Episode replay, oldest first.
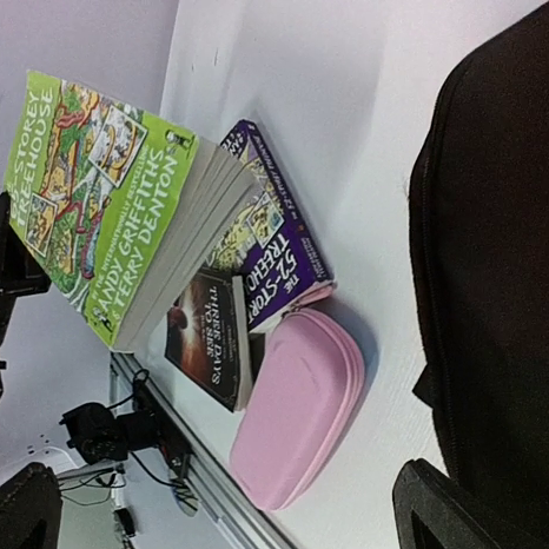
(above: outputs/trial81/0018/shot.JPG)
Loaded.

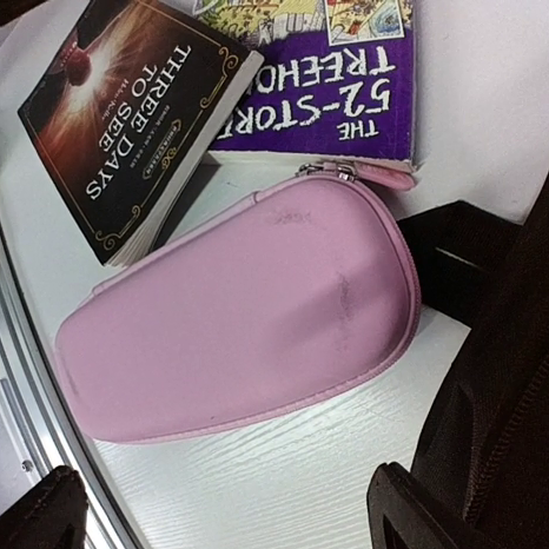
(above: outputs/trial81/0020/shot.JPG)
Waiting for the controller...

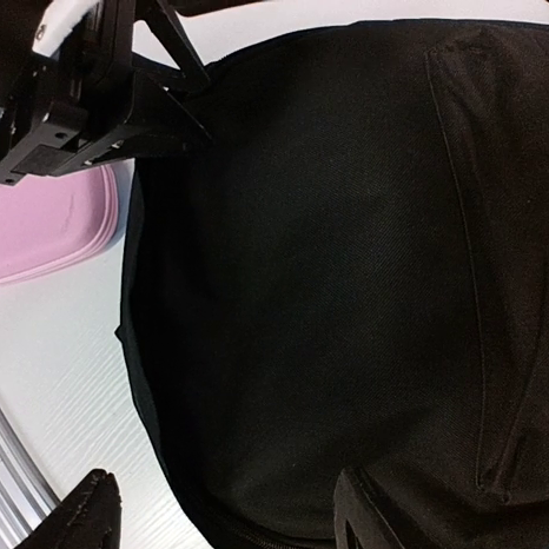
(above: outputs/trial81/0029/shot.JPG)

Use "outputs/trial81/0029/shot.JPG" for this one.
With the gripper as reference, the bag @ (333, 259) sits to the right.
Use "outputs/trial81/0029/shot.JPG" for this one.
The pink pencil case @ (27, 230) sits 303 mm from the gripper's fingertips.
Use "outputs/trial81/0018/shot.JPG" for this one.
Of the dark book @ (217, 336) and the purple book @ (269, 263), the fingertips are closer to the purple book.
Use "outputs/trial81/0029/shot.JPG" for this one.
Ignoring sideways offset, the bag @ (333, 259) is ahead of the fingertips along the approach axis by 111 mm.
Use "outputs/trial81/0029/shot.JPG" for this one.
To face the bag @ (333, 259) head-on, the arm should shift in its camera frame up.
